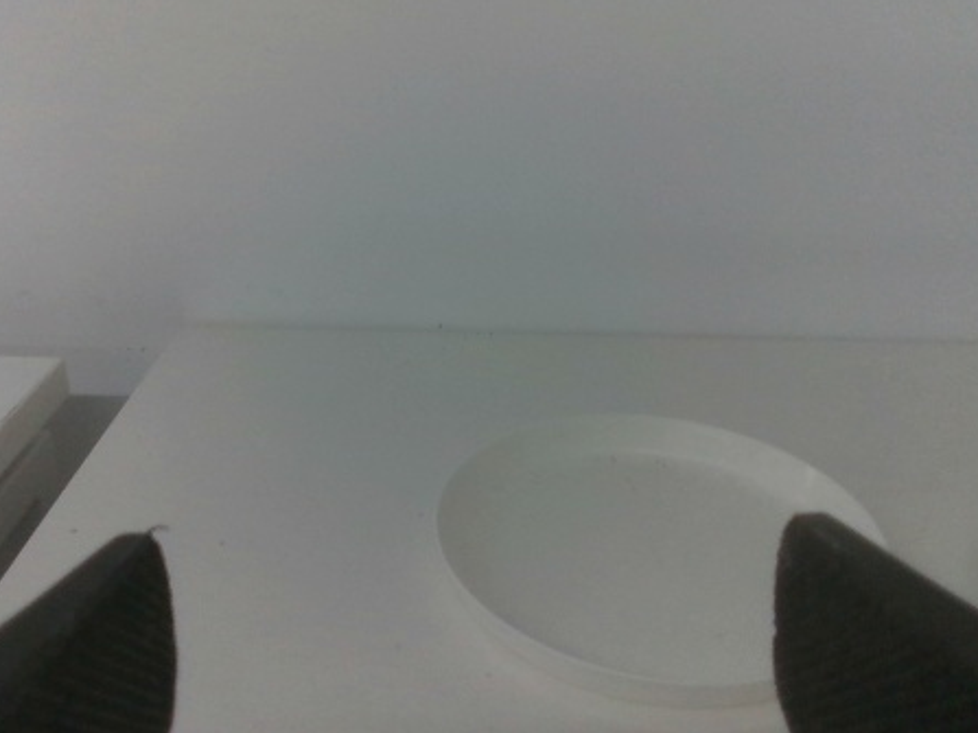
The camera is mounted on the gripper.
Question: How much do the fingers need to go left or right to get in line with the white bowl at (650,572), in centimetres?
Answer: Right: 8.3 centimetres.

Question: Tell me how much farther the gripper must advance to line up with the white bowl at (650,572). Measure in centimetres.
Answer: 24.7 centimetres.

